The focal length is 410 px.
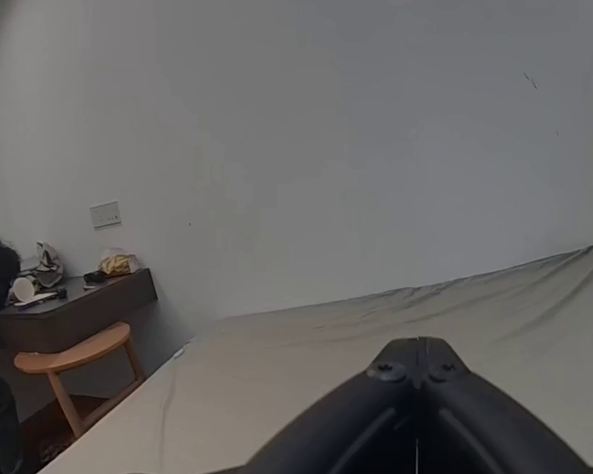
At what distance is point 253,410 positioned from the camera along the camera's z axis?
0.900 m

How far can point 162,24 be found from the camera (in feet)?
4.972

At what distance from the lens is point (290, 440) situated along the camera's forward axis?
0.075m

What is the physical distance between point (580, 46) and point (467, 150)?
0.595 metres

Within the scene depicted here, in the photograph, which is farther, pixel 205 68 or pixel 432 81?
pixel 205 68

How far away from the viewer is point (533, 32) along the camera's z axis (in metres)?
1.127

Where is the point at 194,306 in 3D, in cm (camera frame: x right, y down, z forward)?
(-43.2, 29.2, 169.6)

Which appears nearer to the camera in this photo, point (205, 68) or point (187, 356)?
point (187, 356)

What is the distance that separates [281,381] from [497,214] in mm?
904

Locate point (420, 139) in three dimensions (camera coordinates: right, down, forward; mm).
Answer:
(418, -331, 1318)

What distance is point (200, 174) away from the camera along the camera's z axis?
1571 millimetres

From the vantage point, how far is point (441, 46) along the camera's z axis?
1235mm

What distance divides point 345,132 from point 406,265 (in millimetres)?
519

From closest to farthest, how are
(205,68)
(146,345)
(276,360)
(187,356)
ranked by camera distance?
(276,360) < (187,356) < (205,68) < (146,345)

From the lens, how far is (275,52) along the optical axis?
140.2cm

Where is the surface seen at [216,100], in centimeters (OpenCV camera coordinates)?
(-32.2, -50.2, 149.9)

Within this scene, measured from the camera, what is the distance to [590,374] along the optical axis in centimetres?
60.2

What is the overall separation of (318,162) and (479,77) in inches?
25.54

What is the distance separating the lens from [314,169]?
144.0 cm

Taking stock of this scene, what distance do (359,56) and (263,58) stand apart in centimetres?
36.2

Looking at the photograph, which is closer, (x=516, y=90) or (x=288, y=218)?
(x=516, y=90)

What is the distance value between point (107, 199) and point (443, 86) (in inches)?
58.17

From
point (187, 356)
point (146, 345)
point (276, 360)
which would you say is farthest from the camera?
point (146, 345)
